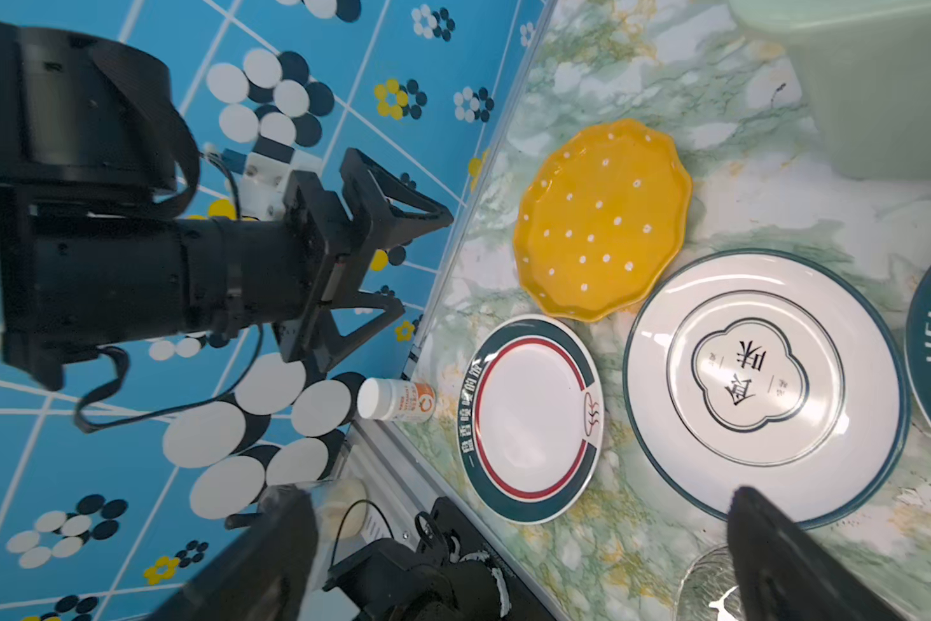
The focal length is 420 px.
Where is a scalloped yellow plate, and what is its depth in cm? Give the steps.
Position in the image: (601, 226)
Edge pixels: (583, 320), (620, 120)
Apparent size = sqrt((620 - 583)^2 + (320 - 120)^2) = 203 px
Physical size ≈ 19.4 cm
Depth = focal length * physical size / apparent size = 420 * 19.4 / 203 = 40.1 cm
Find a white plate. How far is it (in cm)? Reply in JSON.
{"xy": [766, 399], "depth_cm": 30.5}
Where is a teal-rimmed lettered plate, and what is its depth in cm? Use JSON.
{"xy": [529, 423], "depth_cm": 43.2}
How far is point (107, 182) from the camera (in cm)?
18.1
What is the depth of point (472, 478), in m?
0.438
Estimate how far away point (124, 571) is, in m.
0.476
